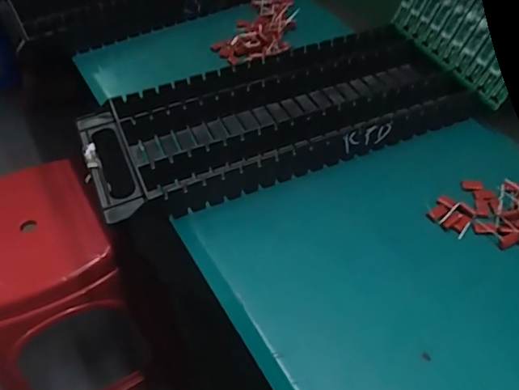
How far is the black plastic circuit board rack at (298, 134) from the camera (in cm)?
46.0
